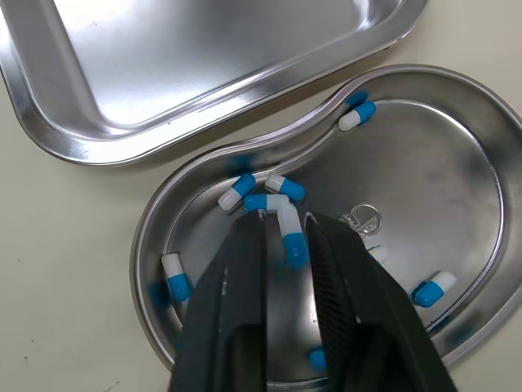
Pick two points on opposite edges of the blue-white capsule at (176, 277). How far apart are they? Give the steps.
True size ≈ 2.0 cm
Endpoints: (169, 254), (183, 300)
Size in pixels = √((183 - 169)² + (300 - 254)²) = 48 px
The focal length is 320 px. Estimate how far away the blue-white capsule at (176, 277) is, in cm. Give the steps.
Depth = focal length × true size / size in pixels = 320 × 2.0 / 48 = 13.3 cm
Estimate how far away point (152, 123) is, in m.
0.159
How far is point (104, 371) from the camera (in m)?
0.131
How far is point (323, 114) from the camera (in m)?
0.140
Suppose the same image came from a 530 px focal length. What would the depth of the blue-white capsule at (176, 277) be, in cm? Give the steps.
Depth = focal length × true size / size in pixels = 530 × 2.0 / 48 = 22.1 cm
